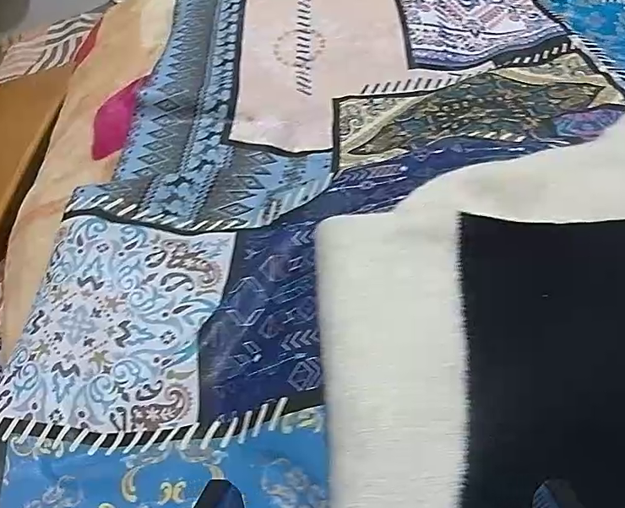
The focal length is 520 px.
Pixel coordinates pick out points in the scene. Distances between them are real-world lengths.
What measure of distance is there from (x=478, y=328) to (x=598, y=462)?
6.9cm

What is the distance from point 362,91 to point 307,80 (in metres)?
0.056

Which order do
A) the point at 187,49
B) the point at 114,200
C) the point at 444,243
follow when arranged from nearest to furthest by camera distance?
the point at 444,243 < the point at 114,200 < the point at 187,49

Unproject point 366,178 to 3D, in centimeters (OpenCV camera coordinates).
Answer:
(2.9, -4.3, 29.1)

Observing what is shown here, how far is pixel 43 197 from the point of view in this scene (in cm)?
39.5

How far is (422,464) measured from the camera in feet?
0.495

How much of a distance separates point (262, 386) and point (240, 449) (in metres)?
0.029

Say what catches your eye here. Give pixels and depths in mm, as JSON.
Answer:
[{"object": "blue patchwork bedspread", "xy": [186, 252], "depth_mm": 300}]

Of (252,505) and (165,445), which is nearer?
(252,505)

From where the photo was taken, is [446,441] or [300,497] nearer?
[446,441]

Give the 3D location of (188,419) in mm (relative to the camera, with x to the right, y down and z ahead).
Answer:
(-59, 75, 229)

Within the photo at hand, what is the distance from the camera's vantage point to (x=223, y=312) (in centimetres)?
25.7

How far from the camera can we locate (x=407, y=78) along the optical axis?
0.479m

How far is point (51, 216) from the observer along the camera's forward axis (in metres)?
0.365

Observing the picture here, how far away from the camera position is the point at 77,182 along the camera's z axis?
400 millimetres

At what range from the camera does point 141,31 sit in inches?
21.07

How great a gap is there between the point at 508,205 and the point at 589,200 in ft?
0.140

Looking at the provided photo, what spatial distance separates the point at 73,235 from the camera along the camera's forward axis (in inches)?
11.82
